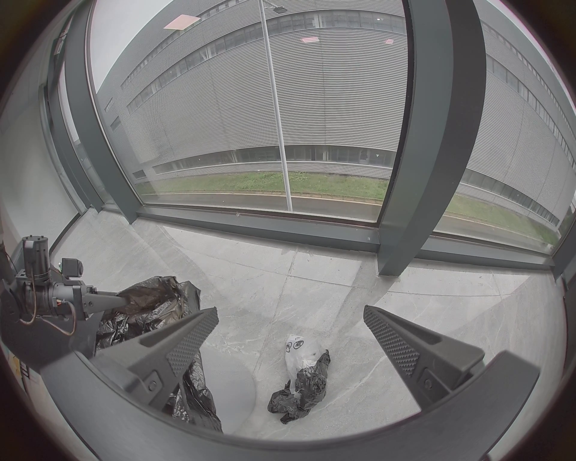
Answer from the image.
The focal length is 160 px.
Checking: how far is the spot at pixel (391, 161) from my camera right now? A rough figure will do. Somewhere near 13 in.
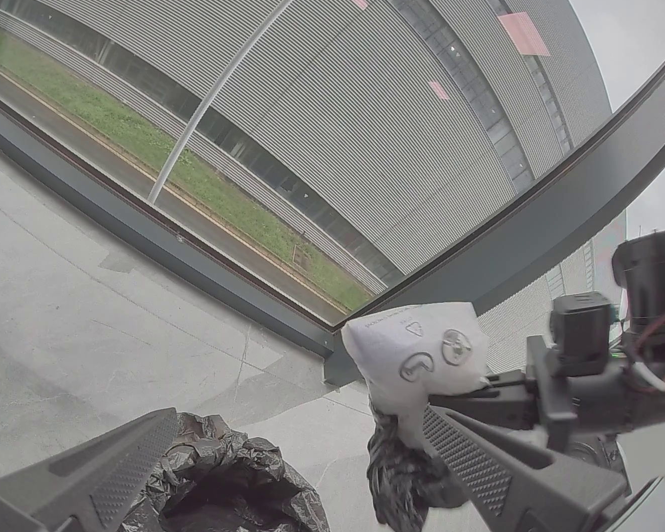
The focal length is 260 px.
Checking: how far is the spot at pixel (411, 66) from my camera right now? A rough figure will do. Somewhere near 16 in.
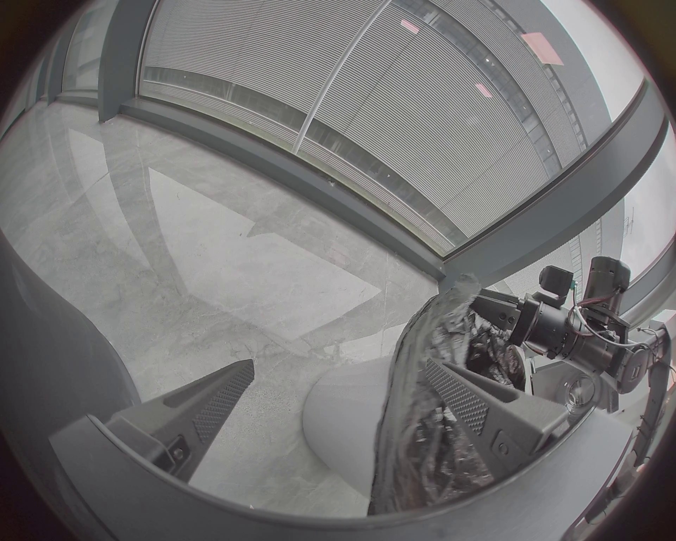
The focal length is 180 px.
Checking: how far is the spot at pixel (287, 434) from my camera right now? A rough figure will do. Somewhere near 9 in.
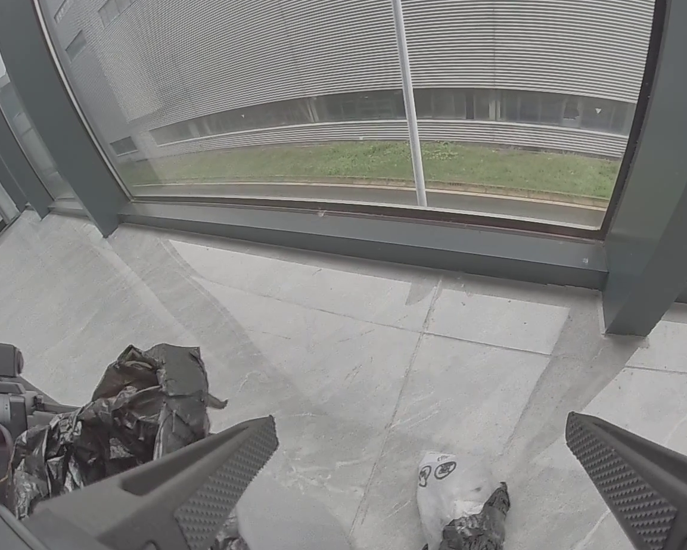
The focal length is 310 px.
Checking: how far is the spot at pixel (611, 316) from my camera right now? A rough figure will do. Somewhere near 12 in.
